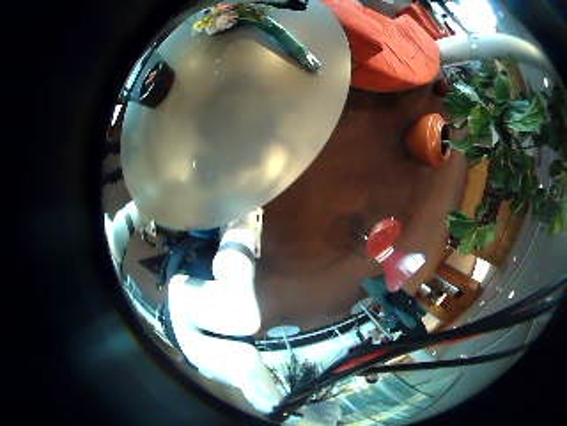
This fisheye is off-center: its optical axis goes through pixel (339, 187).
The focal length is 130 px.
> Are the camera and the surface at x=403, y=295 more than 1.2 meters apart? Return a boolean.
true
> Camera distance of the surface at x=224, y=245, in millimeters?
The depth is 227 millimeters.
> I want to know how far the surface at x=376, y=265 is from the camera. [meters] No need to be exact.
It's roughly 2.01 meters from the lens.
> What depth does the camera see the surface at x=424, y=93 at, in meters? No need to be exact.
Looks like 1.65 meters.
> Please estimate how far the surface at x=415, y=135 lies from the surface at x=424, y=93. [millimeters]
~1134 millimeters
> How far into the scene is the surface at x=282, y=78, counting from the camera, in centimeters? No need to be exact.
It's 26 centimeters away.
